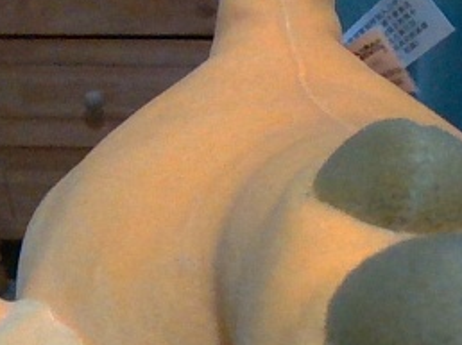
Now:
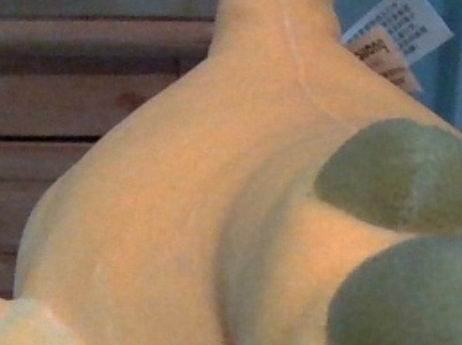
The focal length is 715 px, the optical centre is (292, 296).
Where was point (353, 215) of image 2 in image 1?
moved
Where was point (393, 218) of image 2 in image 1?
moved
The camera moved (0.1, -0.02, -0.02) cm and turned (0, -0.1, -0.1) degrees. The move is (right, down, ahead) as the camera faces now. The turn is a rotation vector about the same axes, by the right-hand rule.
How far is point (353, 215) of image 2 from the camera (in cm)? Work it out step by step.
In image 1: it moved, so can't triangulate
Depth ≈ 7.6 cm
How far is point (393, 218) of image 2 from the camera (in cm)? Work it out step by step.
In image 1: it moved, so can't triangulate
Depth ≈ 7.3 cm
